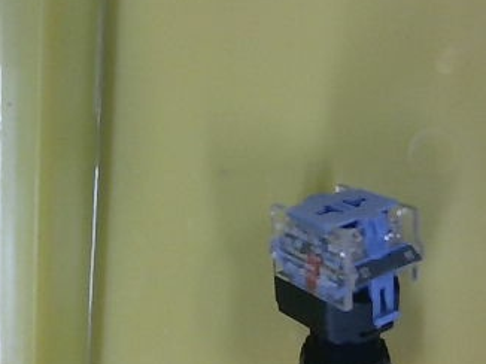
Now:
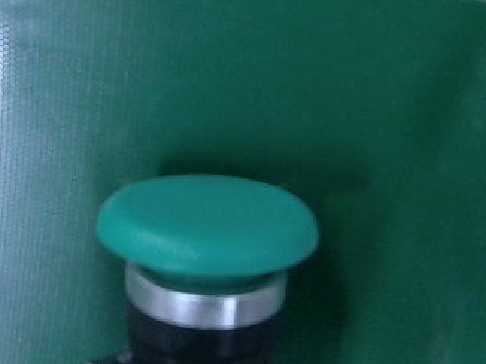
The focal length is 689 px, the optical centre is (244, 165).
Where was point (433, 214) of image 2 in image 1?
out of view
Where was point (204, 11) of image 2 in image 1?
out of view
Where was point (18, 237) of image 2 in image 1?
out of view
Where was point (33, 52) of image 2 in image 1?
out of view
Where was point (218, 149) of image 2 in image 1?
out of view
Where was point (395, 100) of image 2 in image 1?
out of view
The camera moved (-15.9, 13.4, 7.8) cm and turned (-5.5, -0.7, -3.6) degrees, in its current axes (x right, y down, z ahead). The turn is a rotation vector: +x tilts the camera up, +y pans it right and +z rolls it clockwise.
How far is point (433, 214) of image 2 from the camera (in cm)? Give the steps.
In image 1: out of view, so can't triangulate
Estimated depth ≈ 13.7 cm
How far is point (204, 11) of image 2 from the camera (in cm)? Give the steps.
In image 1: out of view, so can't triangulate
Estimated depth ≈ 12.6 cm
